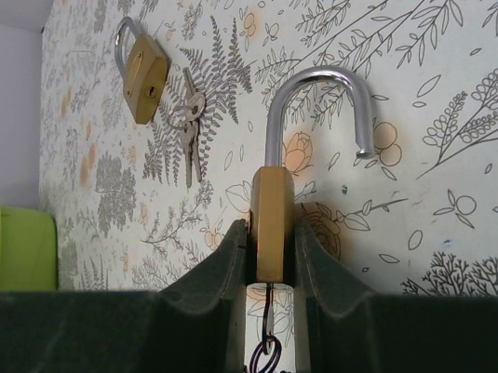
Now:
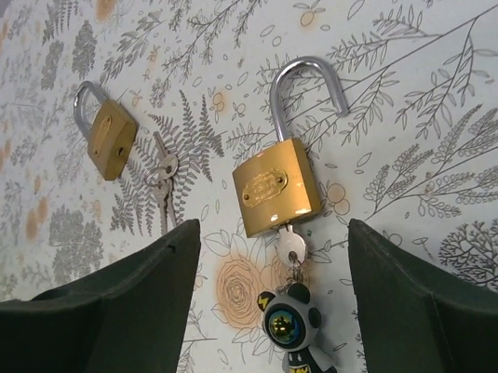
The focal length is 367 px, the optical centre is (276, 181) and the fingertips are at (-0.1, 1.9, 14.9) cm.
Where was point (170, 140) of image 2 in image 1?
[199, 77]
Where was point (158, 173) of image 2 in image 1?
[185, 115]
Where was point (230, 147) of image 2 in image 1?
[259, 80]
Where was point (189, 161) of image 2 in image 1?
[216, 99]
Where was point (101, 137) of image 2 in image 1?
[133, 75]
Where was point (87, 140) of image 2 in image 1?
[123, 81]
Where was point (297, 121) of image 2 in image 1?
[340, 39]
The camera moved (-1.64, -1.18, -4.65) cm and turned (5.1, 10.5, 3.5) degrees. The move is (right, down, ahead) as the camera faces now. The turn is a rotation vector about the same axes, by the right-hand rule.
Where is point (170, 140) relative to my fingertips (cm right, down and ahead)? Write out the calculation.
Match in image 1: (199, 77)
Lens distortion: small
Corrected for the turn = (199, 77) rotated by (-5.1, -10.5, -3.5) degrees = (122, 114)
Disparity in x = 122 - 170 = -48 px
Pixels from centre = 122 - 276 = -154 px
Depth = (focal length × move right - pixels from centre × move ahead) / disparity = (367 × (-1.64) - (-154) × (-4.65)) / (-48) = (-601.88 - 716.1) / (-48) = -1317.98 / (-48) = 27.5 cm
Right of the camera = (x - centre x) × depth / focal length = (170 - 276) × 27.5 / 367 = -7.9 cm
Down from the camera = (y - centre y) × depth / focal length = (140 - 181) × 27.5 / 367 = -3.1 cm
From the fingertips = (right, down, depth) - fingertips = (-7.9, -3.1, 27.5) - (-0.1, 1.9, 14.9) = (-7.8, -5.0, 12.6) cm
Is that point where the fingertips would close? no
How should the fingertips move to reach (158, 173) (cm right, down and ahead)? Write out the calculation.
Match in image 1: (185, 115)
Lens distortion: small
Corrected for the turn = (185, 115) rotated by (-5.1, -10.5, -3.5) degrees = (108, 153)
Disparity in x = 108 - 158 = -50 px
Pixels from centre = 108 - 276 = -168 px
Depth = (focal length × move right - pixels from centre × move ahead) / disparity = (367 × (-1.64) - (-168) × (-4.65)) / (-50) = (-601.88 - 781.2) / (-50) = -1383.08 / (-50) = 27.7 cm
Right of the camera = (x - centre x) × depth / focal length = (158 - 276) × 27.7 / 367 = -8.9 cm
Down from the camera = (y - centre y) × depth / focal length = (173 - 181) × 27.7 / 367 = -0.6 cm
From the fingertips = (right, down, depth) - fingertips = (-8.9, -0.6, 27.7) - (-0.1, 1.9, 14.9) = (-8.8, -2.5, 12.8) cm
Is that point where the fingertips would close? no
